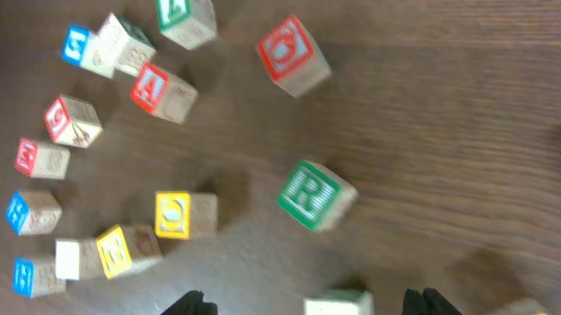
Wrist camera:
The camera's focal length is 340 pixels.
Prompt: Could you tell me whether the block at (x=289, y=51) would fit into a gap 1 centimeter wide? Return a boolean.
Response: False

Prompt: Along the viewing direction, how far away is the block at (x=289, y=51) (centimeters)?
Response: 20.3

